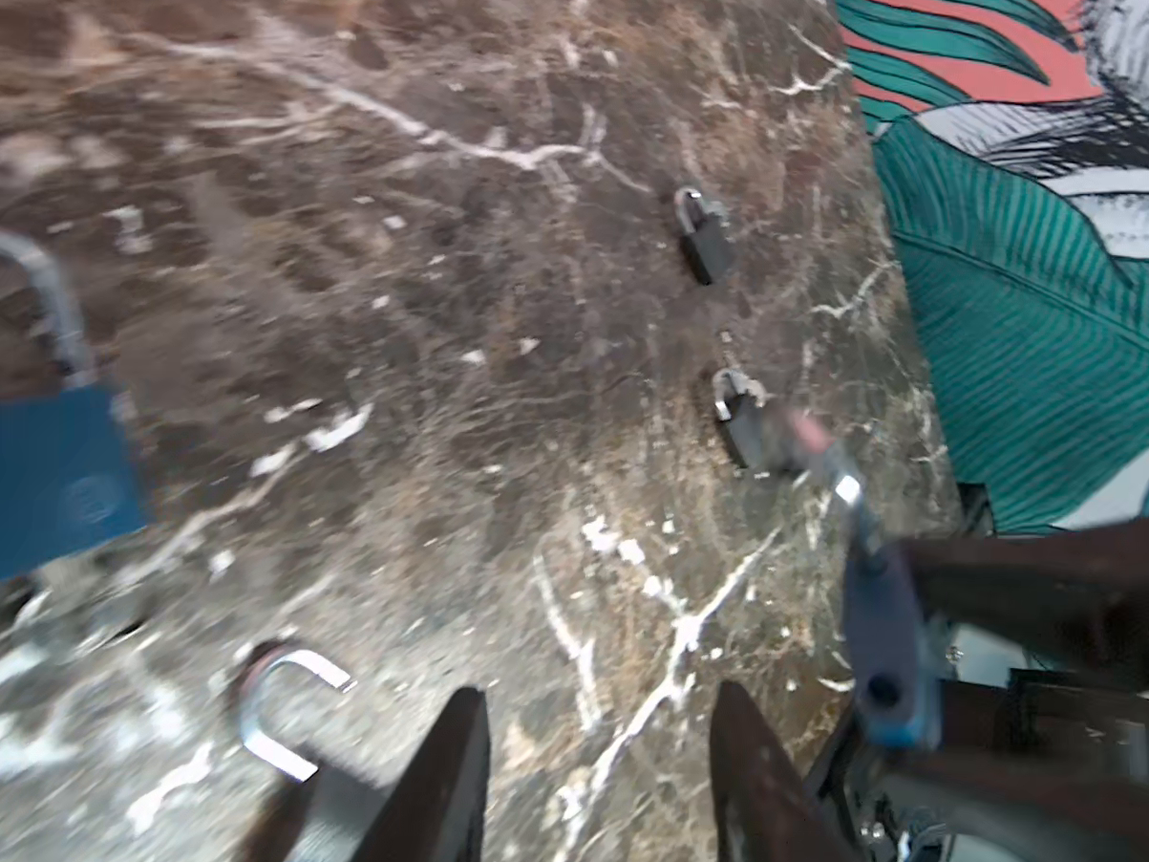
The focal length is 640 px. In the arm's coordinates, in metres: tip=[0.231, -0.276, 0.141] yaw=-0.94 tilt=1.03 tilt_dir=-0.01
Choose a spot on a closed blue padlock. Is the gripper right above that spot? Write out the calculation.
Closed blue padlock: at (19, 482)
Going straight down, the gripper lands at: (259, 645)
Error right in the image ~ -0.059 m
Error up in the image ~ 0.037 m
Image right, in the arm's axes = (cos(yaw), sin(yaw)) = (cos(-0.94), sin(-0.94)) = (0.590, -0.808)
Image up, in the arm's axes = (-sin(yaw), cos(yaw)) = (0.808, 0.590)
Move = error right * image right + error up * image up = -0.059 * (0.590, -0.808) + 0.037 * (0.808, 0.590) = (-0.005, 0.070) m
Target = tip + move = (0.231, -0.276) + (-0.005, 0.070) = (0.226, -0.206) m
Length of the move = sqrt((-0.005)**2 + 0.070**2) = 0.070 m
Lined up (within 0.02 m)? 0.070 >= 0.02, so no
